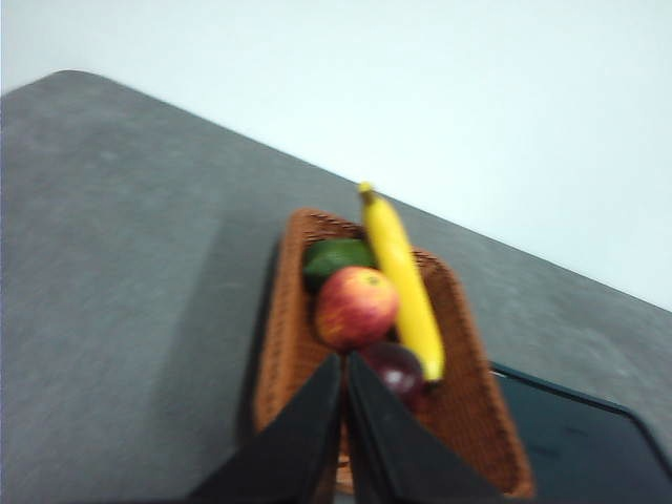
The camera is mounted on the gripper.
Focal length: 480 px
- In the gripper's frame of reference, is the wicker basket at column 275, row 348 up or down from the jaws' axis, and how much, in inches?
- 3.8 in down
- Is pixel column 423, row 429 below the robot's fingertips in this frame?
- yes
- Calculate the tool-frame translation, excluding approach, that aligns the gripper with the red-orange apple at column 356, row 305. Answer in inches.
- 0.4 in right / 4.1 in down
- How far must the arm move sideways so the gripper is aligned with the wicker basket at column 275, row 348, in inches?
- 1.8 in left
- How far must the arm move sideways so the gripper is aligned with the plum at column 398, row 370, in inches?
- 1.5 in right
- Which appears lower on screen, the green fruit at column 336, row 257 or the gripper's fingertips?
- the gripper's fingertips
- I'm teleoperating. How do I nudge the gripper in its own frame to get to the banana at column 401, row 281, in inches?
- 2.1 in right / 4.5 in down / 12.3 in forward
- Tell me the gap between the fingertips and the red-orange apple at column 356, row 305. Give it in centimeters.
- about 26.2 cm
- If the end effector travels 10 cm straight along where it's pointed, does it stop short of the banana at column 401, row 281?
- yes
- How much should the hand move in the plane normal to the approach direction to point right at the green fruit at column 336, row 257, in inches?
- 0.3 in left / 3.5 in down
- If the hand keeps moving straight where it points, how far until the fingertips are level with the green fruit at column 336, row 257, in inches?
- about 12.2 in
